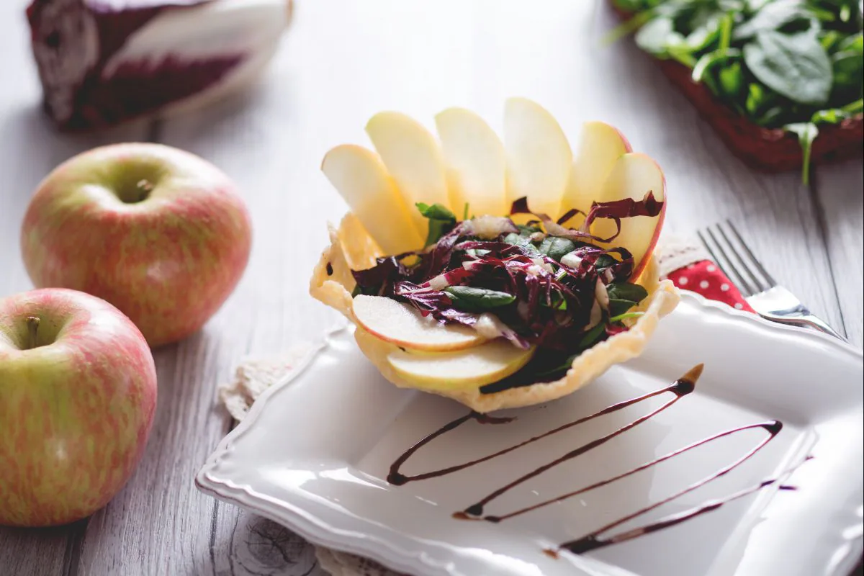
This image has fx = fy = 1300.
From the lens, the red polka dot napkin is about 19.2 inches away.
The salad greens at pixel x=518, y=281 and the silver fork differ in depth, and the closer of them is the salad greens.
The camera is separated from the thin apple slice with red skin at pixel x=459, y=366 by 16.2 inches.
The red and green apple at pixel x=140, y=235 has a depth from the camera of 18.5 inches.
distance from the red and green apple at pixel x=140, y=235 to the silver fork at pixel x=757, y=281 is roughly 9.1 inches
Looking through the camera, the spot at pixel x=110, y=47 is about 23.9 inches away.
